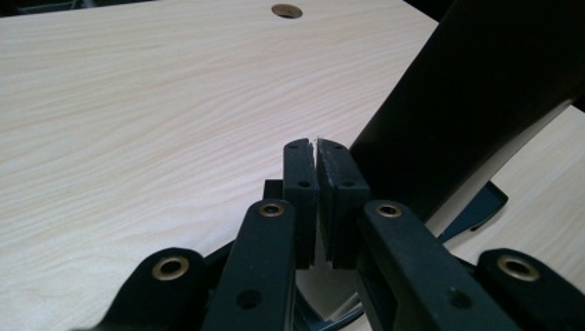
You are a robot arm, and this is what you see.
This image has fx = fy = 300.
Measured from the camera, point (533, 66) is 2.6 in away.
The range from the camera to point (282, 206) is 3.0 in.
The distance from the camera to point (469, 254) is 9.7 in.
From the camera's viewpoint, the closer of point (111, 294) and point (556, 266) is point (111, 294).
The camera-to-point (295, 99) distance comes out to 13.2 in.
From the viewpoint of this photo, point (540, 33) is 2.5 in away.
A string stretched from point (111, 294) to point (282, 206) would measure 6.9 in.
